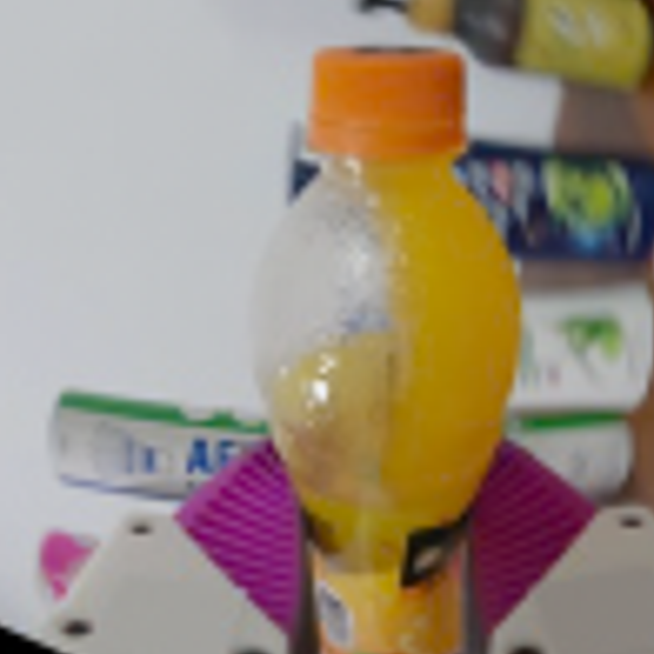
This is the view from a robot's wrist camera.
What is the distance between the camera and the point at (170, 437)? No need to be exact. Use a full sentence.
The camera's distance to the point at (170, 437) comes out to 356 millimetres.
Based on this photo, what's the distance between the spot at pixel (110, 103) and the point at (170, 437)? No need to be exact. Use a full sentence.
Between the spot at pixel (110, 103) and the point at (170, 437), the distance is 327 millimetres.
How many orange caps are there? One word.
One
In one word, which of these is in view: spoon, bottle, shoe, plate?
Bottle
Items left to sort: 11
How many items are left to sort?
11 items
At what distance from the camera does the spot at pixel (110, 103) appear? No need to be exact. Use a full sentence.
The depth of the spot at pixel (110, 103) is 497 millimetres.
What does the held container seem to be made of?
It seems to be made of clear plastic.
